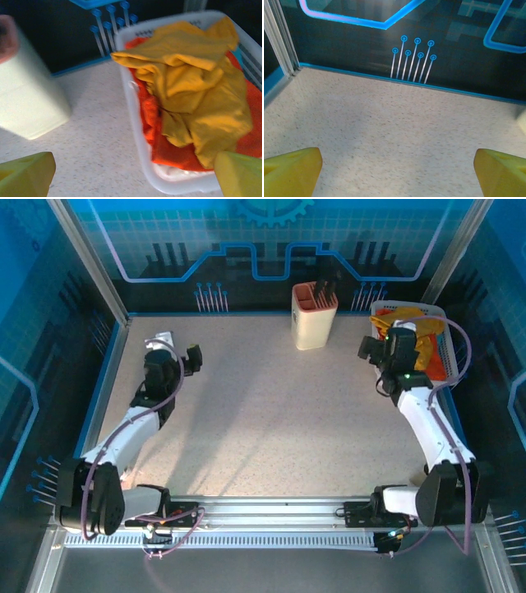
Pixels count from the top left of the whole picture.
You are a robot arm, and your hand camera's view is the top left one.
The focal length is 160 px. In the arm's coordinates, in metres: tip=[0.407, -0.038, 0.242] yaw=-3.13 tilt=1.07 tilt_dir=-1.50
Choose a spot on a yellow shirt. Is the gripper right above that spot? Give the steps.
Yellow shirt: pixel (192, 82)
Where the gripper would land: (147, 193)
Offset right in the image: about 0.076 m
Offset up in the image: about 0.127 m
Image right, in the arm's axes = (cos(yaw), sin(yaw)) = (cos(-3.13), sin(-3.13)) = (-1.000, -0.012)
Image up, in the arm's axes = (-sin(yaw), cos(yaw)) = (0.012, -1.000)
Move = offset right * image right + offset up * image up = 0.076 * (-1.000, -0.012) + 0.127 * (0.012, -1.000) = (-0.074, -0.128) m
Target = tip + move = (0.407, -0.038) + (-0.074, -0.128) = (0.333, -0.166) m
Distance to move = sqrt((-0.074)^2 + (-0.128)^2) = 0.148 m
Lined up (within 0.02 m)? 0.148 >= 0.02, so no
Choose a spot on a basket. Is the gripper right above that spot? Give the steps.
Basket: pixel (180, 186)
Where the gripper would land: (147, 193)
Offset right in the image: about 0.043 m
Offset up in the image: about -0.001 m
Image right, in the arm's axes = (cos(yaw), sin(yaw)) = (cos(-3.13), sin(-3.13)) = (-1.000, -0.012)
Image up, in the arm's axes = (-sin(yaw), cos(yaw)) = (0.012, -1.000)
Move = offset right * image right + offset up * image up = 0.043 * (-1.000, -0.012) + (-0.001) * (0.012, -1.000) = (-0.043, 0.000) m
Target = tip + move = (0.407, -0.038) + (-0.043, 0.000) = (0.364, -0.038) m
Distance to move = sqrt((-0.043)^2 + 0.000^2) = 0.043 m
Lined up (within 0.02 m)? 0.043 >= 0.02, so no
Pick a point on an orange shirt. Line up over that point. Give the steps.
Orange shirt: pixel (149, 115)
Where the gripper would land: (147, 193)
Offset right in the image: about 0.012 m
Offset up in the image: about 0.087 m
Image right, in the arm's axes = (cos(yaw), sin(yaw)) = (cos(-3.13), sin(-3.13)) = (-1.000, -0.012)
Image up, in the arm's axes = (-sin(yaw), cos(yaw)) = (0.012, -1.000)
Move = offset right * image right + offset up * image up = 0.012 * (-1.000, -0.012) + 0.087 * (0.012, -1.000) = (-0.011, -0.087) m
Target = tip + move = (0.407, -0.038) + (-0.011, -0.087) = (0.396, -0.125) m
Distance to move = sqrt((-0.011)^2 + (-0.087)^2) = 0.088 m
Lined up before the move (within 0.02 m)? 0.088 >= 0.02, so no
